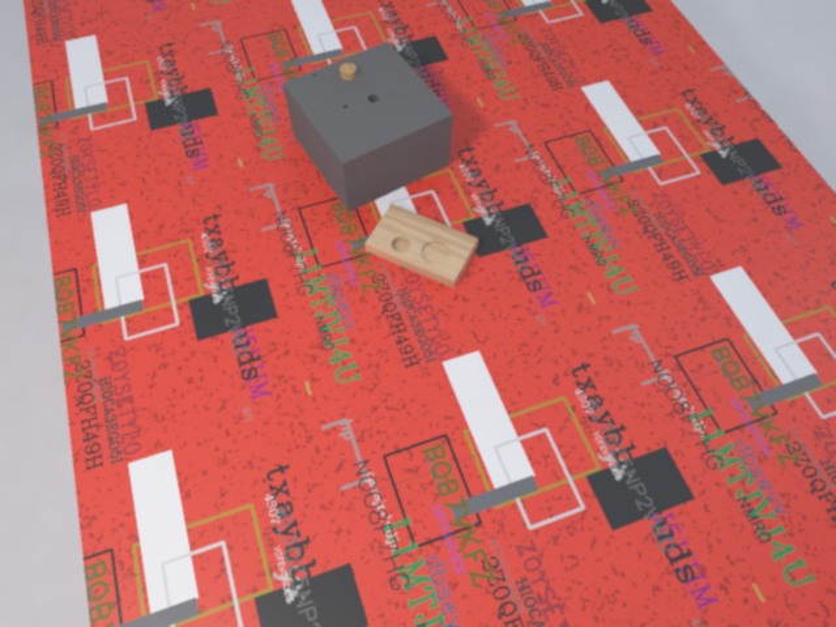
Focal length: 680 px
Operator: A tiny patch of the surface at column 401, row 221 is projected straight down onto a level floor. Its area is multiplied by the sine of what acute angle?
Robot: 90°
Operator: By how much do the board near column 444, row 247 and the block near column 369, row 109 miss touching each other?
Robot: 2 cm
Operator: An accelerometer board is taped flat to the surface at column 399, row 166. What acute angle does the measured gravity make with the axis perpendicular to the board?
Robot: 90°
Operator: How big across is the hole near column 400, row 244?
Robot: 2 cm
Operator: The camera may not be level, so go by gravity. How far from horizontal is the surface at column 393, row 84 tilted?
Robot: 0°
